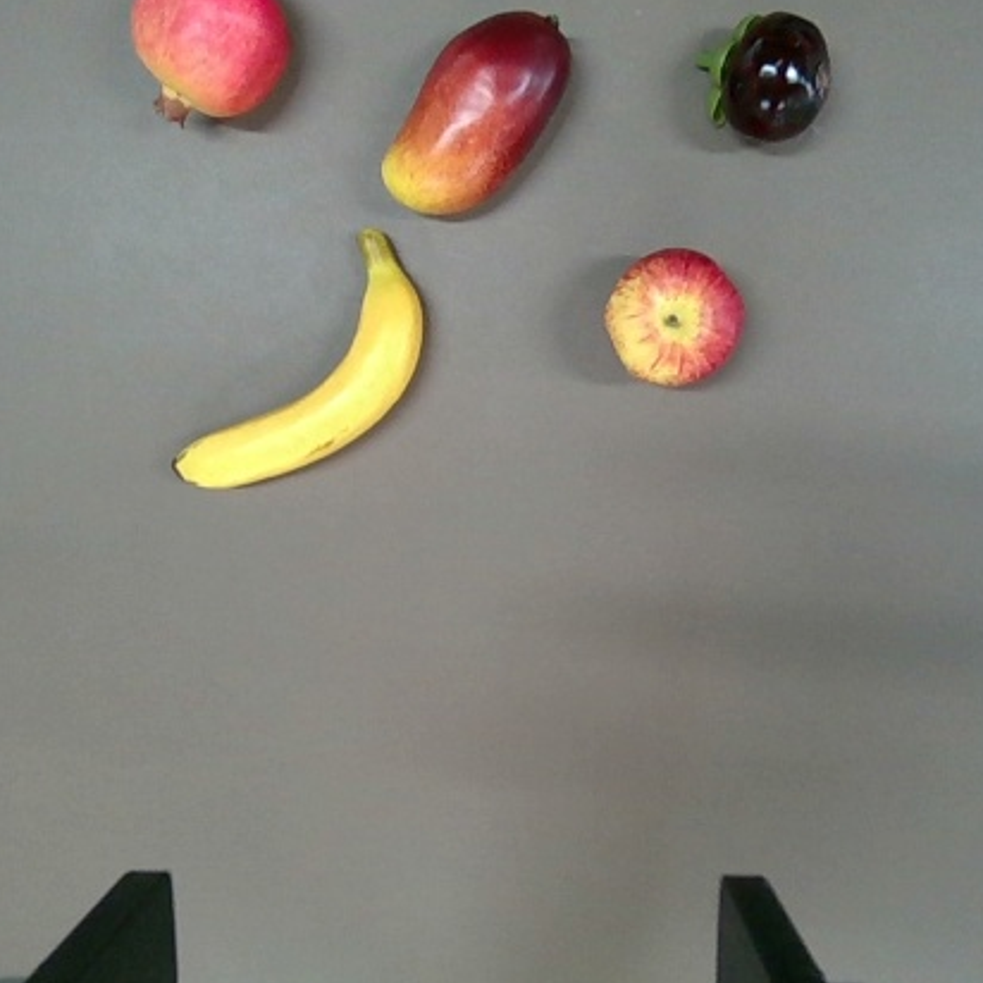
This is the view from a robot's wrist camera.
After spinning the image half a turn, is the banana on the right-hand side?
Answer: yes
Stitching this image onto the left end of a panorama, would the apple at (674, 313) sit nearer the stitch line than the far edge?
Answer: yes
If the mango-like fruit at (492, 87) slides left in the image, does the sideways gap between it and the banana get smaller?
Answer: yes
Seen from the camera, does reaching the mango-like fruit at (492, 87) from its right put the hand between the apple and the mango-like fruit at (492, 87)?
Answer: yes
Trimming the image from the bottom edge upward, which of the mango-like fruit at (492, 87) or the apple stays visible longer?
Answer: the mango-like fruit
